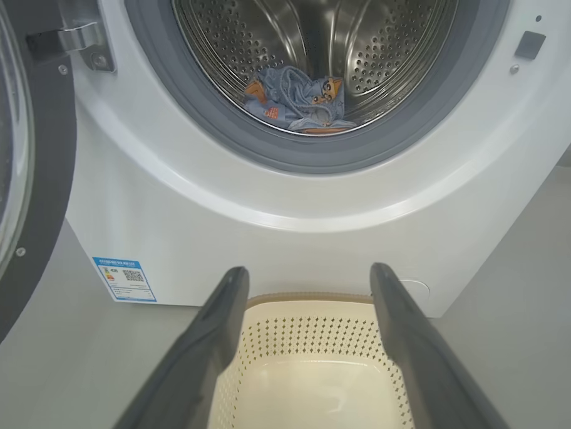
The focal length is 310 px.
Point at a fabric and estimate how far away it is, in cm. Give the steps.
Position in the image: (297, 102)
Endpoints: (247, 87), (343, 111)
Apparent size = √((343 − 247)² + (111 − 87)²) = 99 px
Actual size ≈ 13.8 cm
Distance from the camera = focal length × actual size / apparent size = 310 × 13.8 / 99 = 43.2 cm
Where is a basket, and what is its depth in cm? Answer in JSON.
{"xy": [310, 396], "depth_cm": 44.2}
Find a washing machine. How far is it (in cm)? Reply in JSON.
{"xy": [88, 127], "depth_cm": 28.8}
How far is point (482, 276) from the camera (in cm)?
65.9
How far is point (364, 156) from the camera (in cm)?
34.1
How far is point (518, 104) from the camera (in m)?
0.30
